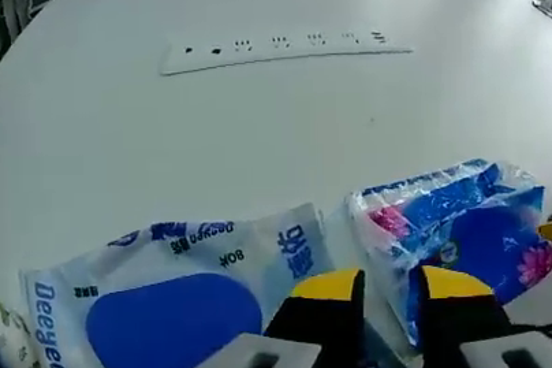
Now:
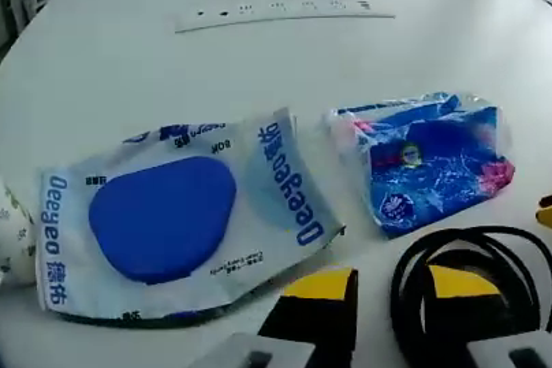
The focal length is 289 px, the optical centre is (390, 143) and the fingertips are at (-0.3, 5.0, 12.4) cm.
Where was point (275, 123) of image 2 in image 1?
[297, 227]
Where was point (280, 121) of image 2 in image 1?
[305, 224]
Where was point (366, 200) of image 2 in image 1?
[400, 316]
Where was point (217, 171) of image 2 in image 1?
[234, 292]
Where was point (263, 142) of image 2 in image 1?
[285, 253]
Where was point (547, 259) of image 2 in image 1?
out of view
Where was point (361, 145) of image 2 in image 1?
[395, 256]
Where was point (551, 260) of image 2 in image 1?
out of view
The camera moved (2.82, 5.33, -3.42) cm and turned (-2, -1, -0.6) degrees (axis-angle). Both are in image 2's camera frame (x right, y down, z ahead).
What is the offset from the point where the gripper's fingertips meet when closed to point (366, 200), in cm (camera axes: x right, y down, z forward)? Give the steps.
Match in image 1: (400, 316)
Lens distortion: too large to triangulate
Depth by eye: about 17.3 cm
Right of the camera = (x - centre x) * depth / focal length = (366 - 390) * 17.3 / 289 = -1.4 cm
Down from the camera = (y - centre y) * depth / focal length = (200 - 143) * 17.3 / 289 = 3.4 cm
Offset = (right, down, depth) - fingertips = (-1.4, 3.4, 17.3) - (-0.3, 5.0, 12.4) = (-1.1, -1.6, 4.9) cm
Between the fingers? no
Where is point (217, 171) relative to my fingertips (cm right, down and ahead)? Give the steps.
Match in image 1: (234, 292)
Lens distortion: too large to triangulate
Depth by eye: about 15.4 cm
Right of the camera: about -10.6 cm
Down from the camera: about 1.7 cm
Offset = (right, down, depth) - fingertips = (-10.6, 1.7, 15.4) - (-0.3, 5.0, 12.4) = (-10.3, -3.3, 3.0) cm
Between the fingers? no
